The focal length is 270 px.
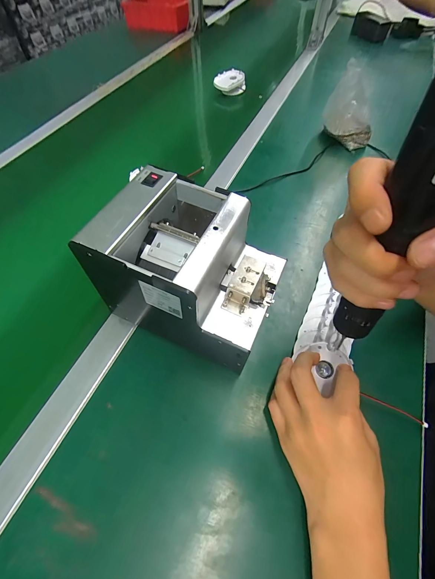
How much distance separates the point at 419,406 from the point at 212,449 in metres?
0.23

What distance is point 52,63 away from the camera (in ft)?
4.85

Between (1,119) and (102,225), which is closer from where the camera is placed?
(102,225)

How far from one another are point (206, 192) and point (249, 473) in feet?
0.94

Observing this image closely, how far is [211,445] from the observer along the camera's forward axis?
0.934 ft

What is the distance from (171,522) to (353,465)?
0.562 feet

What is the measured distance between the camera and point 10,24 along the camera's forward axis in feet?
5.71

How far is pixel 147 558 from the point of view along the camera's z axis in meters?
0.24

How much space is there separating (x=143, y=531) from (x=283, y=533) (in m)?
0.13

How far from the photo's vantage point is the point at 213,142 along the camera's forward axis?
53.48 inches

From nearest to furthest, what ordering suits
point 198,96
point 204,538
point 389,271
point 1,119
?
1. point 389,271
2. point 204,538
3. point 198,96
4. point 1,119

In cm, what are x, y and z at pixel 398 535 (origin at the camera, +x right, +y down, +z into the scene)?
(16.8, 22.8, 25.1)

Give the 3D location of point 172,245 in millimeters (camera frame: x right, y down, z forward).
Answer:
(-44, -43, 263)

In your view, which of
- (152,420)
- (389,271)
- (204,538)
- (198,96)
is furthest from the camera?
(198,96)

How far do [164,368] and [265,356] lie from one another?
12.4 cm

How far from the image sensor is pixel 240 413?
29.9 centimetres

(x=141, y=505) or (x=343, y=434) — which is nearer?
(x=343, y=434)

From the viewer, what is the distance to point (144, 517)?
9.90 inches

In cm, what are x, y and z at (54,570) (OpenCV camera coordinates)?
(-14.1, 24.2, 23.3)

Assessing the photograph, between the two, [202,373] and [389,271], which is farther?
[202,373]

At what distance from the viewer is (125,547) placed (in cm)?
24.3

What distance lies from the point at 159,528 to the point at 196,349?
0.552 ft

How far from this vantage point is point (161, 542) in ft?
0.80
